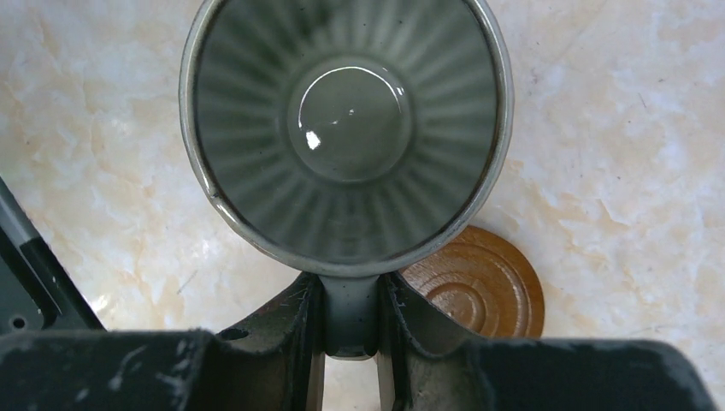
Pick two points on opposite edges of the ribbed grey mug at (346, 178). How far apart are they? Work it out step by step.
Actual size ≈ 8.7 cm
Endpoints: (197, 178), (496, 178)
Size in the image = 496 - 197 = 299 px
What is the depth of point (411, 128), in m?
0.147
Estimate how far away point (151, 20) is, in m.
0.205
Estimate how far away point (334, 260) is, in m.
0.107
